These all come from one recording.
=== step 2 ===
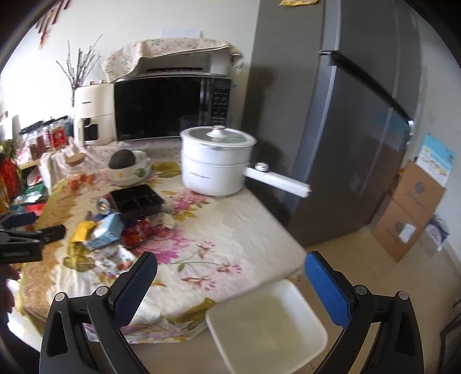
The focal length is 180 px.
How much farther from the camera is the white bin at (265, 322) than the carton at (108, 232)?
192 mm
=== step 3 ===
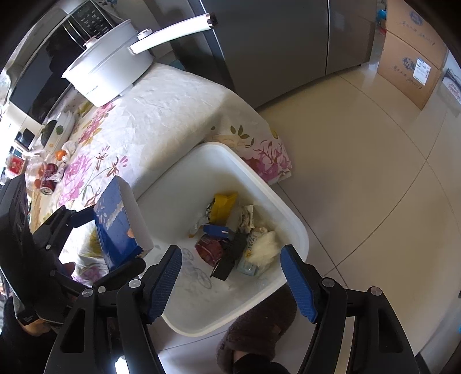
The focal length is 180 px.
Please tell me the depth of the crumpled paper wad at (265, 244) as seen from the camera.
361 mm
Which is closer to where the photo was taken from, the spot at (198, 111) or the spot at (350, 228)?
The spot at (198, 111)
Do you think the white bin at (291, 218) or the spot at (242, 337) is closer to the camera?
The white bin at (291, 218)
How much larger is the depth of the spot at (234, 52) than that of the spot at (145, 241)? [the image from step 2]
71 mm
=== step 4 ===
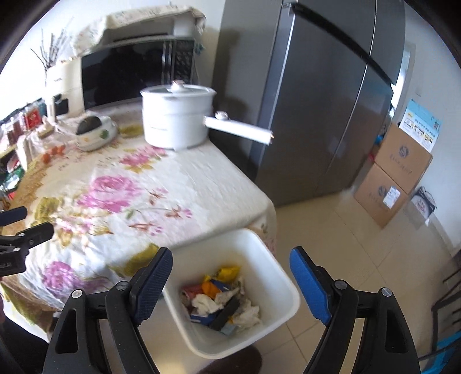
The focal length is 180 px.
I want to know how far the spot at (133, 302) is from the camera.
63 mm
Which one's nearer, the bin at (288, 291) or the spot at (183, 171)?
The bin at (288, 291)
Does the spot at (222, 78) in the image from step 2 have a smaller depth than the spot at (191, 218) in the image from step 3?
No
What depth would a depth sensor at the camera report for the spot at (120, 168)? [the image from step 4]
409 mm
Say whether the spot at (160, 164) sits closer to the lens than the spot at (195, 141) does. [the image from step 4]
Yes
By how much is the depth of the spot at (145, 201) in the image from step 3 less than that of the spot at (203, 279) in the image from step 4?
198 mm
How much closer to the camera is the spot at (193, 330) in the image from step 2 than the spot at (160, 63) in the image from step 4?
132 mm
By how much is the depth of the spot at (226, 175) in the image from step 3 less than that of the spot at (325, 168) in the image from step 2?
188 mm
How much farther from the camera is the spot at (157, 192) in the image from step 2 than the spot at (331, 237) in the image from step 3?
130 mm
